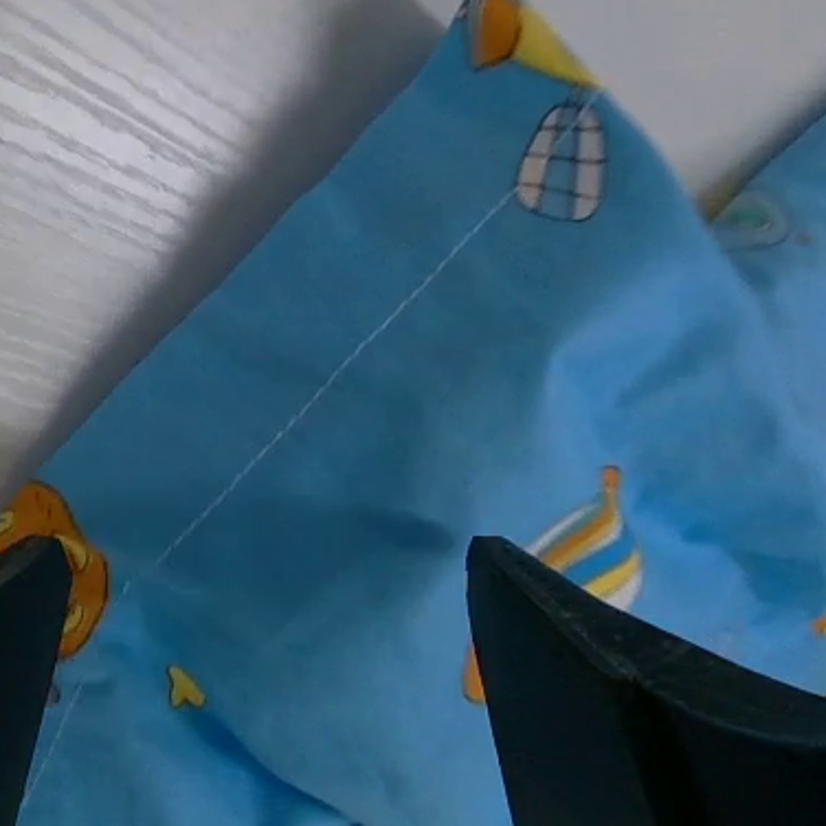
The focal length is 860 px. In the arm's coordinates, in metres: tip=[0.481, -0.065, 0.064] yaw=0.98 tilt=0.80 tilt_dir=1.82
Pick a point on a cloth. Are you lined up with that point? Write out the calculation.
Cloth: pixel (495, 332)
Where the gripper would land, going straight down: (212, 523)
Error right in the image ~ 0.050 m
Error up in the image ~ 0.035 m
Image right, in the arm's axes = (cos(yaw), sin(yaw)) = (cos(0.98), sin(0.98)) = (0.557, 0.830)
Image up, in the arm's axes = (-sin(yaw), cos(yaw)) = (-0.830, 0.557)
Move = error right * image right + error up * image up = 0.050 * (0.557, 0.830) + 0.035 * (-0.830, 0.557) = (-0.001, 0.061) m
Target = tip + move = (0.481, -0.065) + (-0.001, 0.061) = (0.480, -0.004) m
Distance to move = sqrt((-0.001)**2 + 0.061**2) = 0.061 m
Lined up (within 0.02 m)? 0.061 >= 0.02, so no
